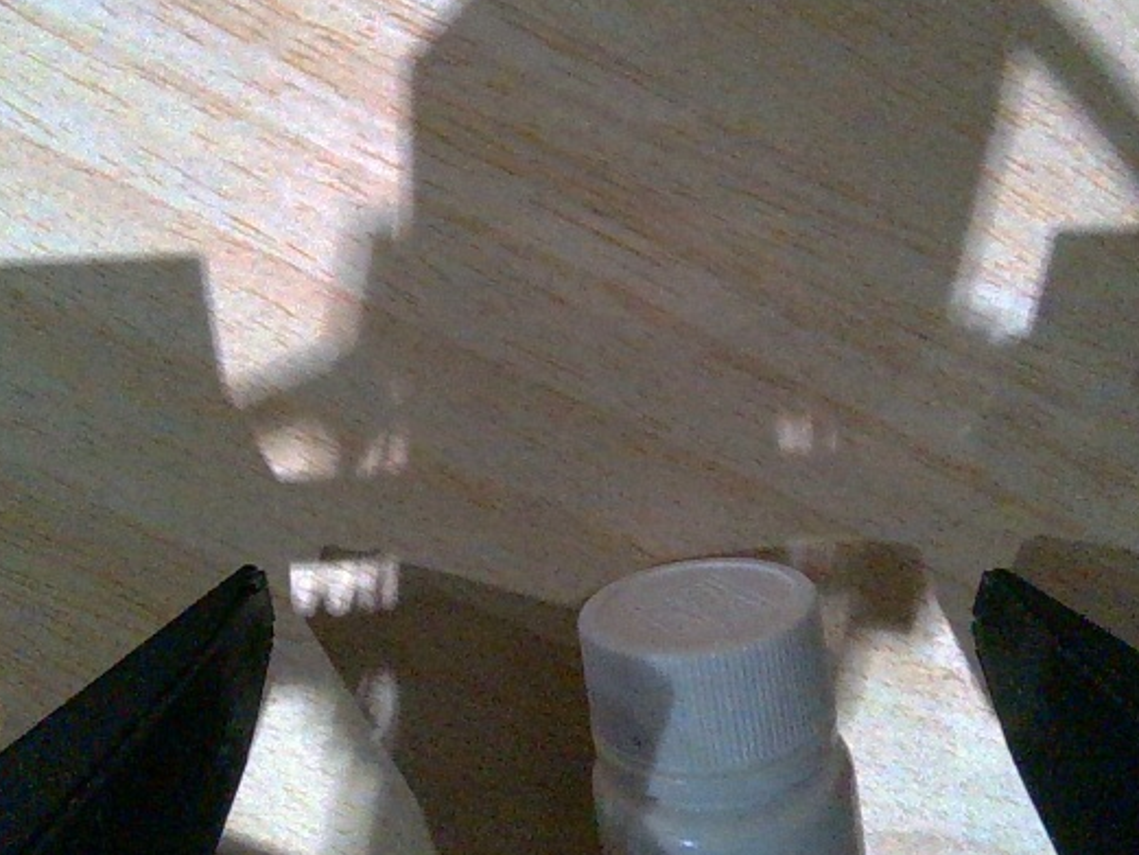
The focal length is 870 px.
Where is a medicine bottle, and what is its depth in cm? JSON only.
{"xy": [705, 668], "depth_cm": 9.3}
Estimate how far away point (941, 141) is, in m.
0.11
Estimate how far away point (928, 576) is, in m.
0.12
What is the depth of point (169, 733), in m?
0.08
